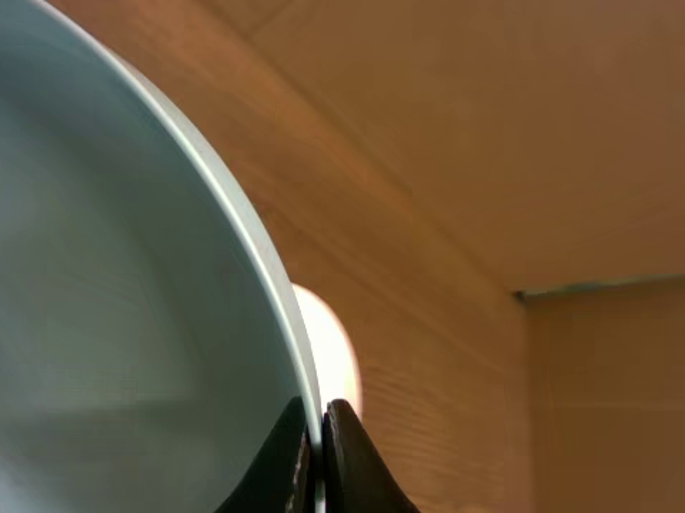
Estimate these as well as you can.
Q: How much more distant than the pale blue plate at (52, 257) is point (404, 177)?
A: roughly 520 millimeters
Q: is point (43, 245) more distant from the lens than point (565, 140)
A: no
Q: I need the actual distance from the pale blue plate at (52, 257) to point (538, 277), not the on-screen one.
A: roughly 835 millimeters
Q: Point (150, 423) is how far from the camera?
A: roughly 115 millimeters
Q: Is point (538, 277) nearer the camera than point (622, 117), or is it the reverse?
A: point (622, 117)
Q: Estimate depth: point (13, 257).
A: roughly 119 millimeters
